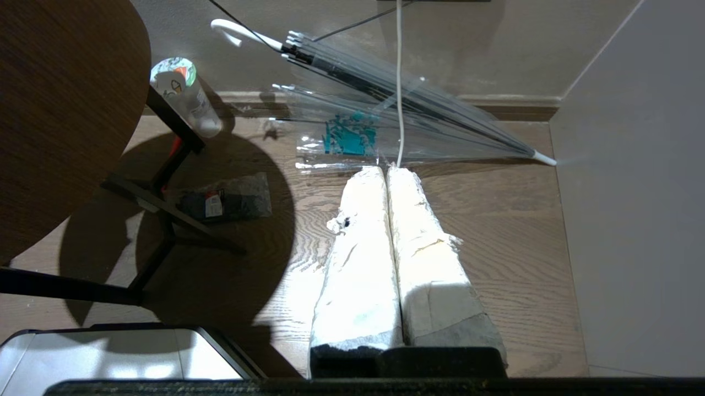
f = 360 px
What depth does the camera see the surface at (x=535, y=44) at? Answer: 62.6 cm.
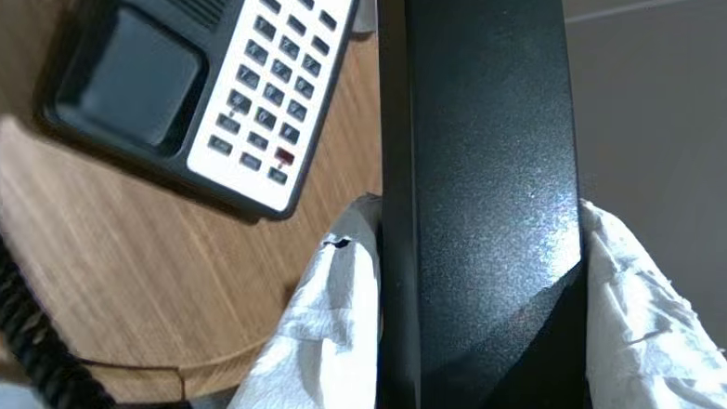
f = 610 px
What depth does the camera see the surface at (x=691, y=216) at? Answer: 90.3 cm.
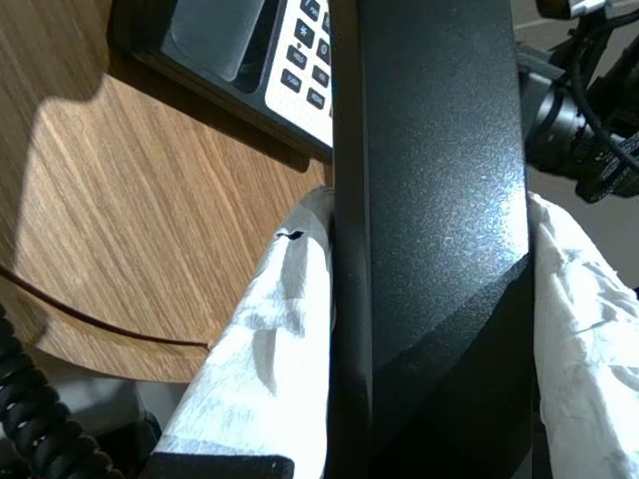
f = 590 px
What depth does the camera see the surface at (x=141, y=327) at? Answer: 26.5 cm.
